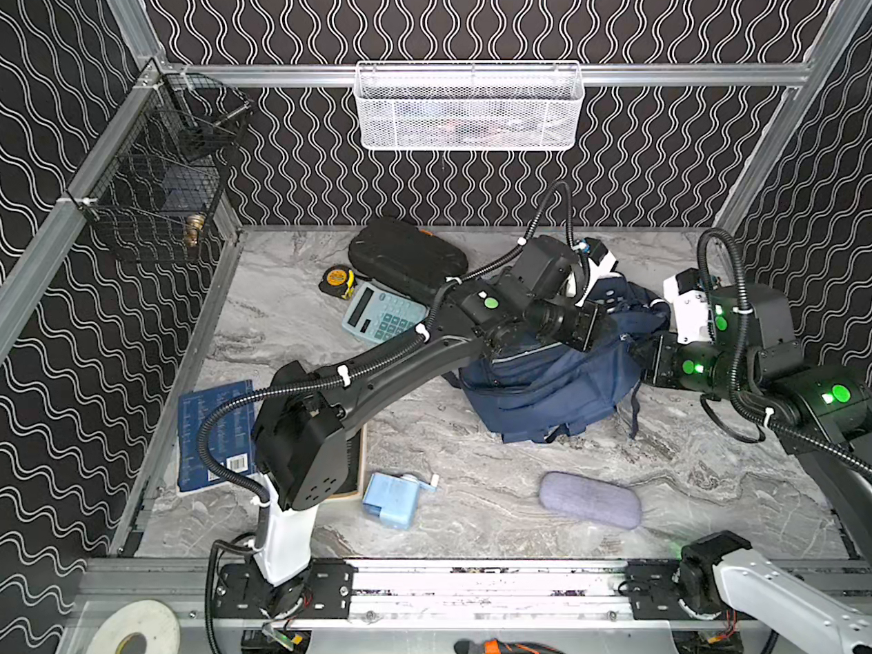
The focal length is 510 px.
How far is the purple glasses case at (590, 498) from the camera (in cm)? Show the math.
Actual size ≈ 16.6 cm
Edges: (538, 484), (641, 512)
Size in pixels = √((641 − 538)² + (512 − 484)²) = 107 px
Distance = focal length × actual size / size in pixels = 510 × 16.6 / 107 = 79.1 cm
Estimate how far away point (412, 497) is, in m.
0.796
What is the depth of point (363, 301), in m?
1.055
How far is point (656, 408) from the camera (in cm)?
94.5
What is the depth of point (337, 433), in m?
0.452
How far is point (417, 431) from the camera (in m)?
0.916
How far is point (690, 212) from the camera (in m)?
1.222
